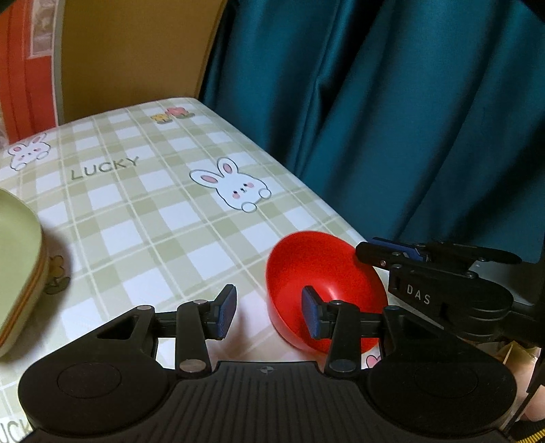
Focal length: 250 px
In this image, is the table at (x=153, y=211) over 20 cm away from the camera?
Yep
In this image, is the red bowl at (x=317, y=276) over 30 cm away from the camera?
Nope
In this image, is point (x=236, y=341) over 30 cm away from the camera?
Nope
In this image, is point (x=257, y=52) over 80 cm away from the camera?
Nope
